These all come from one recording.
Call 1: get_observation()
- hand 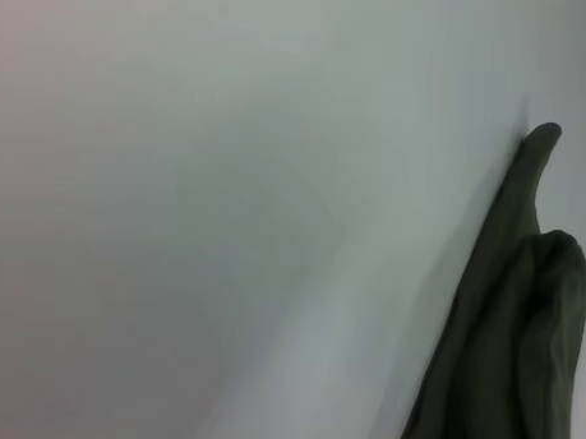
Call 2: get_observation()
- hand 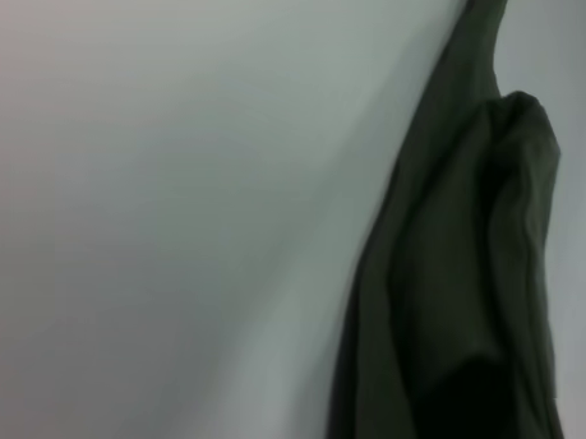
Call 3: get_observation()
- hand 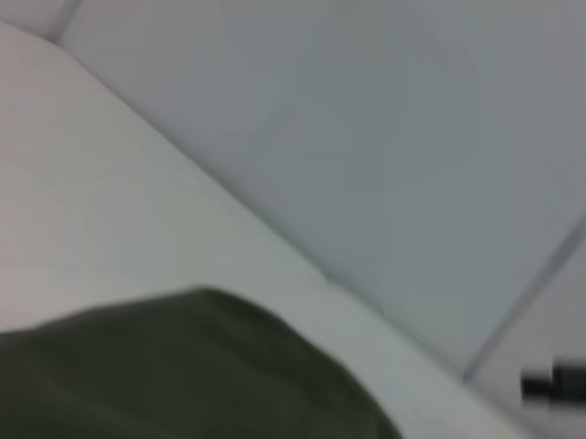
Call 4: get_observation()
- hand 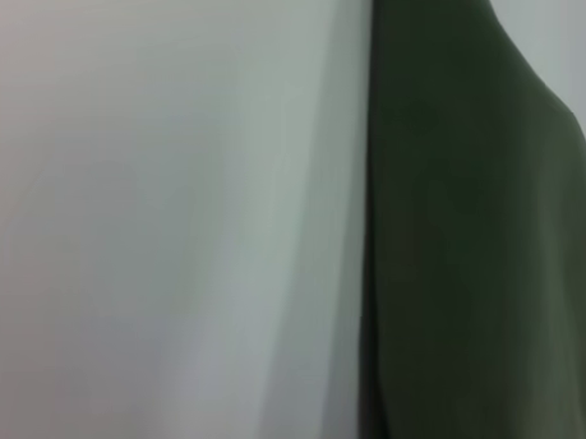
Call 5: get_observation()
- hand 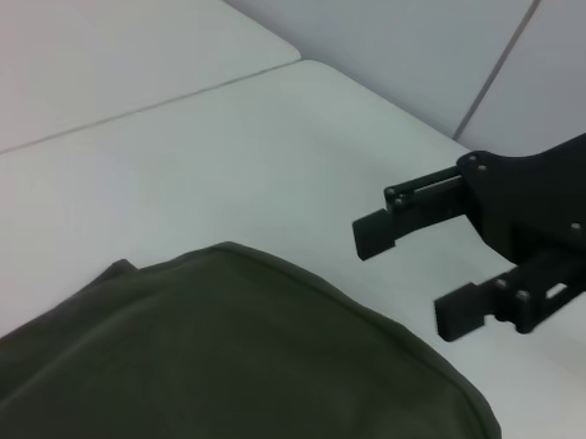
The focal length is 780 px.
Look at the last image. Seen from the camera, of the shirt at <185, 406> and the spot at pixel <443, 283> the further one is the spot at pixel <443, 283>.
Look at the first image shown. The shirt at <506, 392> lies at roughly 239 millimeters from the camera.
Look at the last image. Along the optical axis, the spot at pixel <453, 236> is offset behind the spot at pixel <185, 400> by 256 millimeters.
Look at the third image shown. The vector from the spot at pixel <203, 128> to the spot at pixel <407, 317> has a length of 373 millimeters.
